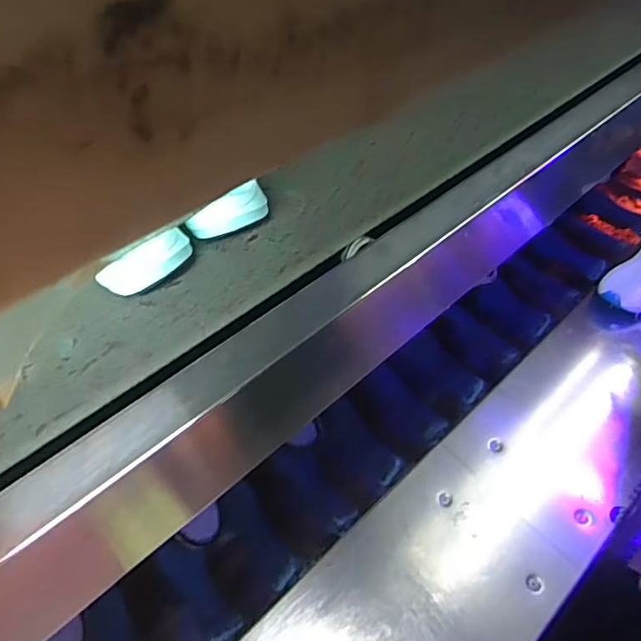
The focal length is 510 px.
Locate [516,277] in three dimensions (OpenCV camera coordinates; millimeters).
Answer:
(464, -103, 1149)

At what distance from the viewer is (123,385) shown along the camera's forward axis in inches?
14.80

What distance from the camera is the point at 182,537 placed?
77.2 cm

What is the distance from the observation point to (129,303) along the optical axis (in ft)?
1.387

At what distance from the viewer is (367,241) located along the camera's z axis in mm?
428

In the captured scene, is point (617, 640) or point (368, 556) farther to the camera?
point (617, 640)

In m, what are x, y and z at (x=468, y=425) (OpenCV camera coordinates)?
(0.221, 0.151, 0.746)

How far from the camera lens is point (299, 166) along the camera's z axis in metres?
0.506

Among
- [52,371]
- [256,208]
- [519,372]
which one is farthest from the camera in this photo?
[519,372]

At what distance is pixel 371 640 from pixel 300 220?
493 millimetres

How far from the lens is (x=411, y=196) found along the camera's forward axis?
461 mm

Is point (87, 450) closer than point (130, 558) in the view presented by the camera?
Yes

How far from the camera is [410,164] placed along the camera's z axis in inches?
19.44

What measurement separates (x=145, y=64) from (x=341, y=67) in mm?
46

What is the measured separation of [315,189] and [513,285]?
32.13 inches

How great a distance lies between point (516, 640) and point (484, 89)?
0.643 m

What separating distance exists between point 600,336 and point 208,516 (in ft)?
2.224

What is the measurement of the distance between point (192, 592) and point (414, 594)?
0.299 meters

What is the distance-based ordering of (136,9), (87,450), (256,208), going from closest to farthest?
(136,9), (87,450), (256,208)

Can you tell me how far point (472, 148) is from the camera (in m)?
0.497

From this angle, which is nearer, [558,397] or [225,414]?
[225,414]

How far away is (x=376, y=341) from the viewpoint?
0.848 m

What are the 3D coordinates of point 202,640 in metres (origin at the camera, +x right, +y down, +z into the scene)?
(-0.141, 0.400, 0.722)
